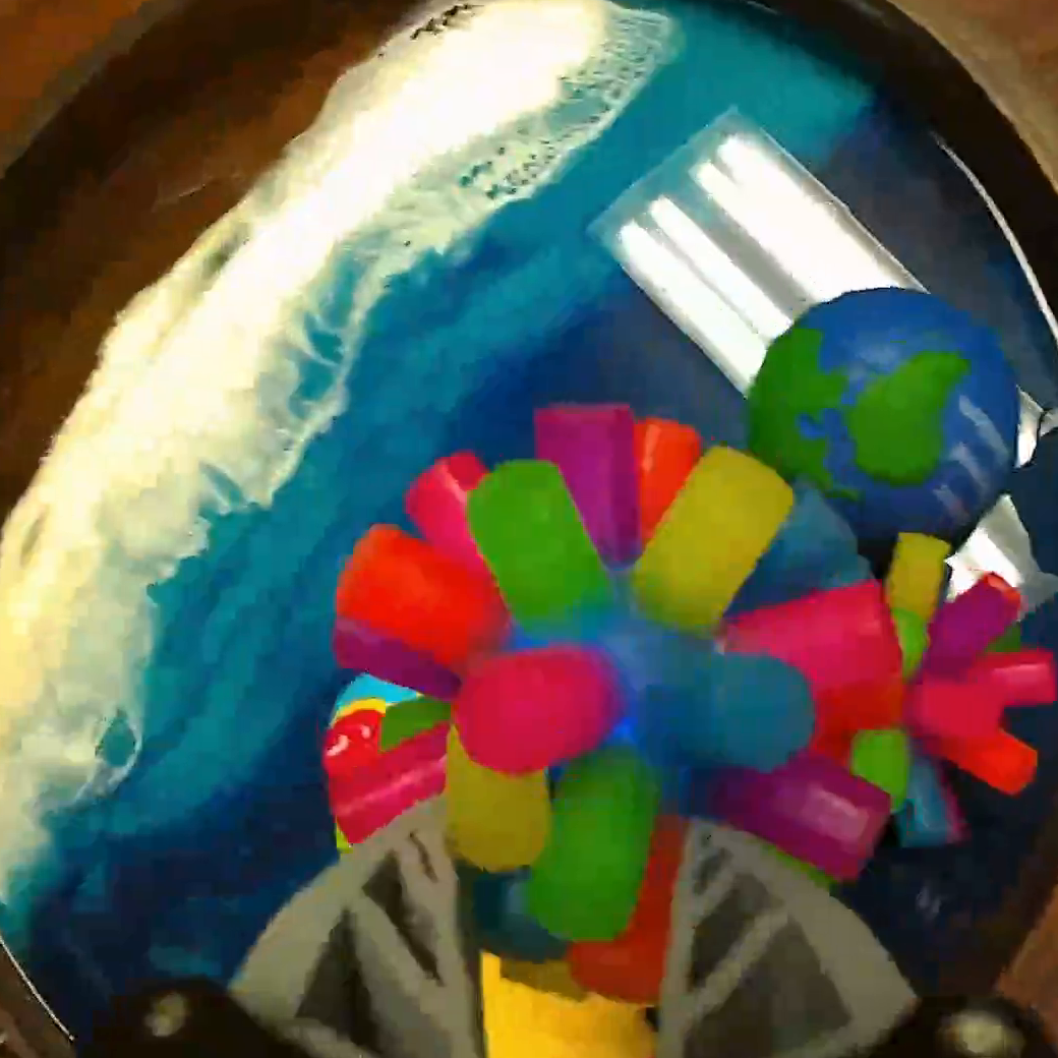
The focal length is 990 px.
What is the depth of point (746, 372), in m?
0.285
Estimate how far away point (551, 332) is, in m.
0.302
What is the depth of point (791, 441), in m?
0.220
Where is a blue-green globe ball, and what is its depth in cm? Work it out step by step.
Location: (883, 403)
Edges: (790, 328), (1000, 493)
Size in pixels = sqrt((1000 - 790)^2 + (493 - 328)^2) = 267 px
True size: about 5.9 cm
Distance from the camera = focal length * true size / size in pixels = 990 * 5.9 / 267 = 21.9 cm
